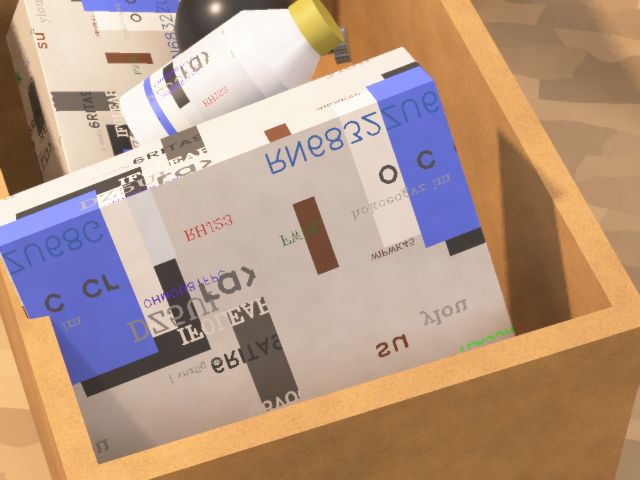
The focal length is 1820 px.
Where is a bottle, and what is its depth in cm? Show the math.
Position in the image: (232, 69)
Endpoints: (120, 105), (335, 23)
Size in the image = √((335 - 120)² + (105 - 23)²) = 230 px
Real size ≈ 11.6 cm
Distance = focal length · real size / size in the image = 1820 · 11.6 / 230 = 91.8 cm
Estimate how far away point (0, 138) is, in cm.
107.0
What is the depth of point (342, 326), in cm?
81.8
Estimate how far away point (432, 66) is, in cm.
95.0
